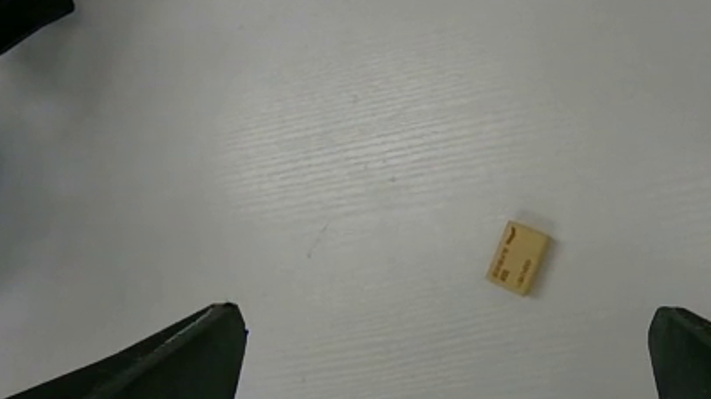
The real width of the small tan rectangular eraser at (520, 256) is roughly 2.3 centimetres.
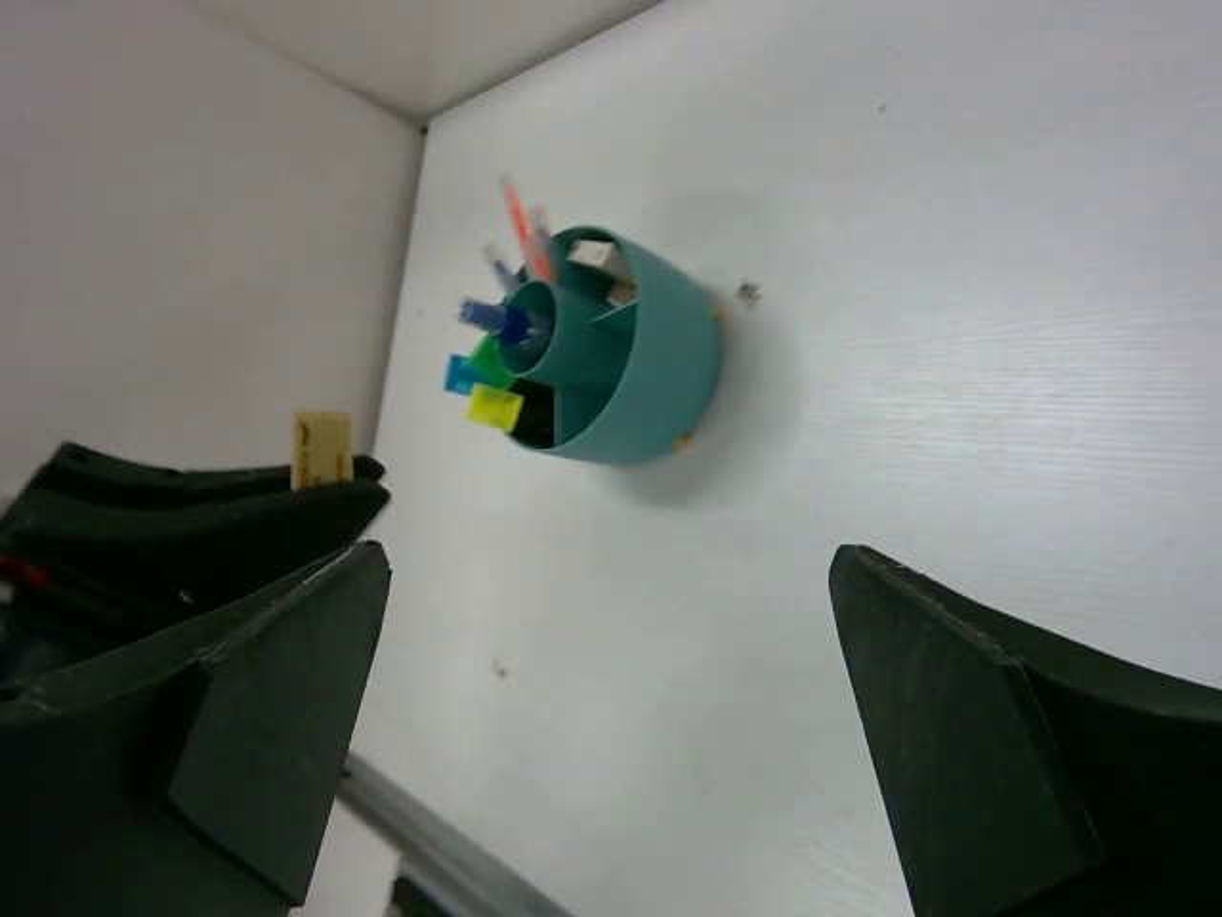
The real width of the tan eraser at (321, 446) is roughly 2.1 centimetres.
